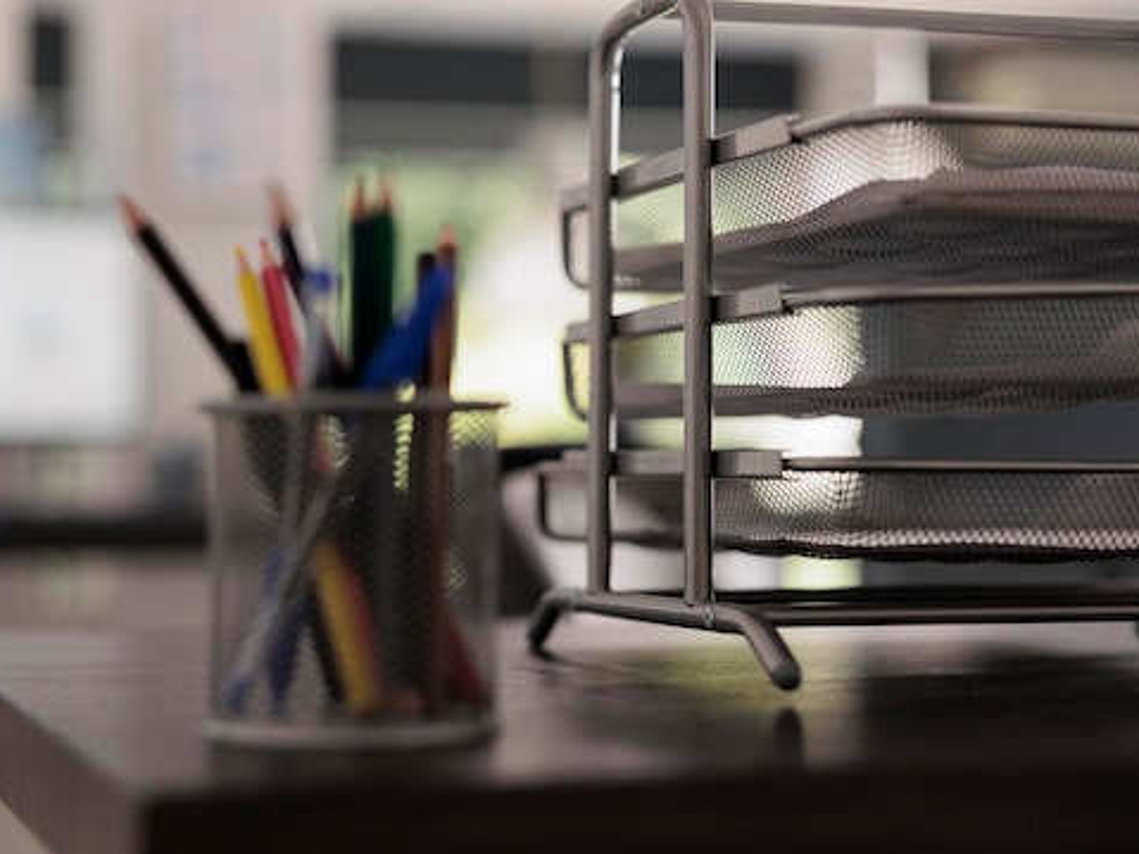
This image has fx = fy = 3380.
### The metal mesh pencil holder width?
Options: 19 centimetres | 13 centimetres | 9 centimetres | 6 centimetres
9 centimetres

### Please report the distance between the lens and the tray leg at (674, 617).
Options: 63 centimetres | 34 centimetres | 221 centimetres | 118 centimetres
118 centimetres

